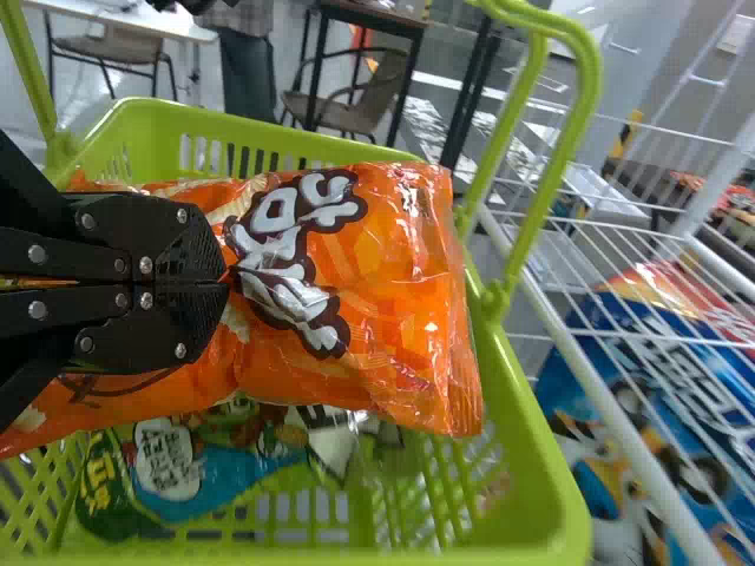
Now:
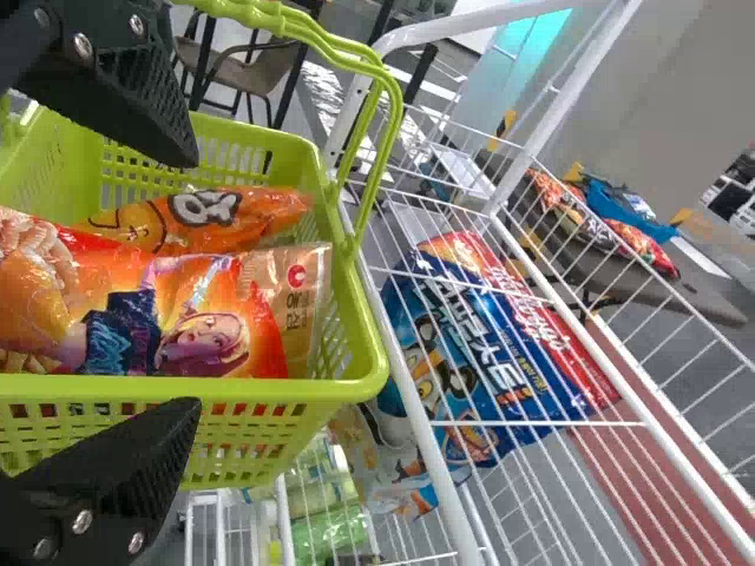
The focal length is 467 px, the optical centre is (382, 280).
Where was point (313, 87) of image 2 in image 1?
[412, 119]
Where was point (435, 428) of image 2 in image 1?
[668, 545]
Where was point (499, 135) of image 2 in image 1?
[624, 139]
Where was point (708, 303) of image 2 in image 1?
out of view
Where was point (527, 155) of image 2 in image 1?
[741, 152]
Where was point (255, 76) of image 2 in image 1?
[358, 115]
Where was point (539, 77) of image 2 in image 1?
[669, 68]
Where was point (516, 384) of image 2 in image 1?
out of view
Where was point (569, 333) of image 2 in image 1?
out of view
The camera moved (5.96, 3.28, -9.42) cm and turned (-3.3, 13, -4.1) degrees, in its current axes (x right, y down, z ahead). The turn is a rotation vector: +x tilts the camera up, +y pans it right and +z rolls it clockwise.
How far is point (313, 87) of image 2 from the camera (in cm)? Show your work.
In image 1: (412, 119)
Lens distortion: small
With the camera's turn undone = (412, 119) rotated by (3.3, -13, 4.1) degrees = (318, 85)
Disparity in x = 318 - 313 = 5 px, too small to triangulate
Estimated depth: about 392.9 cm
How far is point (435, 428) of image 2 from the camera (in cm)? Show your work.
In image 1: (668, 545)
Lens distortion: small
With the camera's turn undone = (668, 545) rotated by (3.3, -13, 4.1) degrees = (517, 501)
Disparity in x = 517 - 435 = 82 px
Pixels from centre = 517 - 382 = 135 px
Depth = (focal length * move right - pixels from centre * move ahead) / disparity = (467 * 5.96 - 135 * (-9.42)) / 82 = (2783.32 - (-1271.7)) / 82 = 4055.02 / 82 = 49.5 cm
